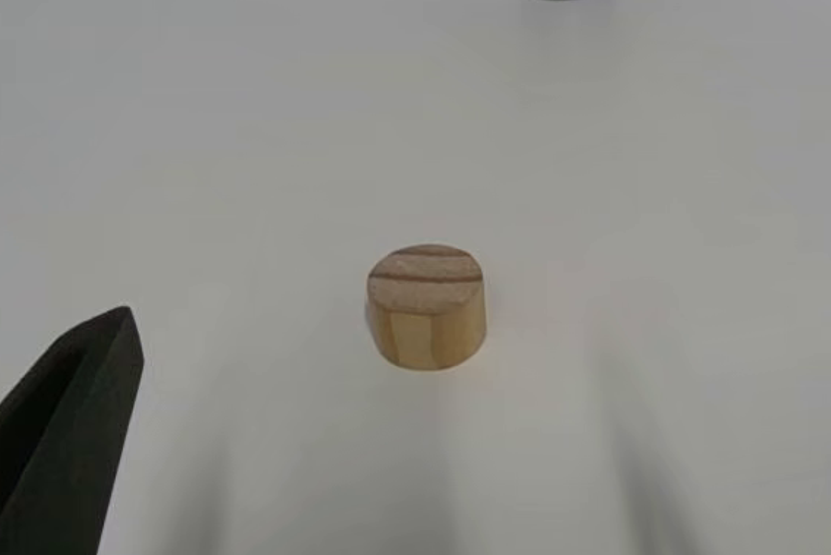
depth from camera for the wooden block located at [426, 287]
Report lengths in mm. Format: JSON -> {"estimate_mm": 255}
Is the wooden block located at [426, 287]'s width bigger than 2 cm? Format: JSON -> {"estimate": true}
